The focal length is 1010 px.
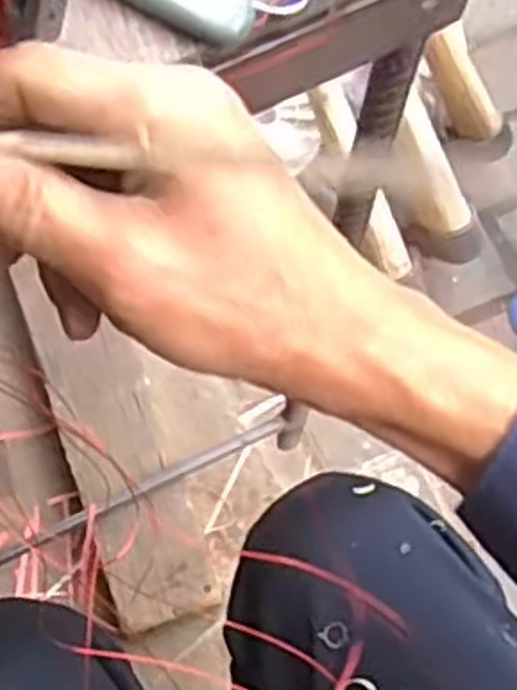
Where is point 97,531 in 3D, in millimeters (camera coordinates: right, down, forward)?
(-144, 168, 881)

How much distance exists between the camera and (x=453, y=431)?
29.3cm

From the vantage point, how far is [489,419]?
292 millimetres

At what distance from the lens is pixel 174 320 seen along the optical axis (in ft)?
0.910

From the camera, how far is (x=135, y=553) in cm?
88.0

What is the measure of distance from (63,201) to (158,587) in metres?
0.648

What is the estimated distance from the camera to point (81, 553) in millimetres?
901

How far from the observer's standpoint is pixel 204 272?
27.5 cm

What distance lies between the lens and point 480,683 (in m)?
0.506

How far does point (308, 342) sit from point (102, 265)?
2.40 inches

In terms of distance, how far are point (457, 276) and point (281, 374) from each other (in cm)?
100.8

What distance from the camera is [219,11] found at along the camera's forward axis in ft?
1.369

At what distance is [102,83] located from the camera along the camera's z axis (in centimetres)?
27.9

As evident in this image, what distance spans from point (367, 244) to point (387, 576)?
0.738 meters

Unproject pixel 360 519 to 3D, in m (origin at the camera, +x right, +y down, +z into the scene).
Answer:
(0.053, 0.093, 0.534)

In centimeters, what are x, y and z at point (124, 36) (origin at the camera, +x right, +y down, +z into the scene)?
(-5.6, -12.5, 42.2)

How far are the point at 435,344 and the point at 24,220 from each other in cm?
12.1

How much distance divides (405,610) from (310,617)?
0.049 meters
